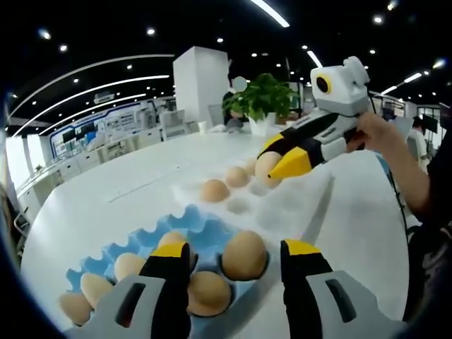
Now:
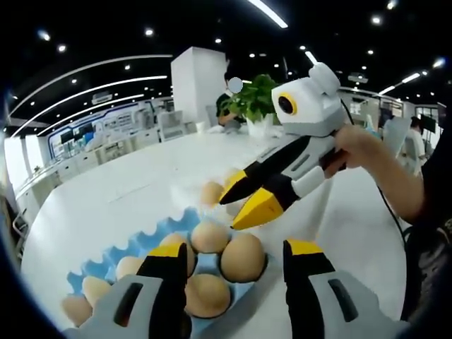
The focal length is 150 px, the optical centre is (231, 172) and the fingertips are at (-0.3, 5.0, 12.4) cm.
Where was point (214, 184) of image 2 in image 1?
[216, 182]
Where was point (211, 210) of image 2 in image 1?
[212, 207]
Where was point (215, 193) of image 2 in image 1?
[216, 190]
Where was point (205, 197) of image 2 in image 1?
[206, 194]
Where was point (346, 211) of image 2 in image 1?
[352, 206]
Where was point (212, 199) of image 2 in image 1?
[213, 196]
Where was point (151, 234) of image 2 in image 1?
[151, 231]
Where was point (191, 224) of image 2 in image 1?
[191, 222]
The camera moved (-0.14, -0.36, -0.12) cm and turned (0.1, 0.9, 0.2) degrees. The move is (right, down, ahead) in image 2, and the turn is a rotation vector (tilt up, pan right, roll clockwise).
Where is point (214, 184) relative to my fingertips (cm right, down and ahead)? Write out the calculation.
In image 1: (216, 182)
Lens distortion: small
Corrected for the turn = (216, 182) rotated by (-0.1, -0.9, -0.2) degrees = (214, 182)
Shift in y = 182 − 184 = -2 px, too small to triangulate
Depth ≈ 22.5 cm
Right of the camera = (x − centre x) × depth / focal length = (214 − 231) × 22.5 / 150 = -2.5 cm
Down from the camera = (y − centre y) × depth / focal length = (184 − 172) × 22.5 / 150 = 1.8 cm
From the fingertips = (right, down, depth) − fingertips = (-2.5, 1.8, 22.5) − (-0.3, 5.0, 12.4) = (-2.2, -3.2, 10.1) cm
Between the fingers? no
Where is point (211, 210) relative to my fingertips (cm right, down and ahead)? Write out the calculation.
In image 1: (212, 207)
Lens distortion: small
Corrected for the turn = (212, 207) rotated by (-0.1, -0.9, -0.2) degrees = (210, 207)
Shift in y = 207 − 210 = -3 px, too small to triangulate
Depth ≈ 20.0 cm
Right of the camera = (x − centre x) × depth / focal length = (211 − 231) × 20.0 / 150 = -2.7 cm
Down from the camera = (y − centre y) × depth / focal length = (210 − 172) × 20.0 / 150 = 5.1 cm
From the fingertips = (right, down, depth) − fingertips = (-2.7, 5.1, 20.0) − (-0.3, 5.0, 12.4) = (-2.4, 0.1, 7.6) cm
Between the fingers? no
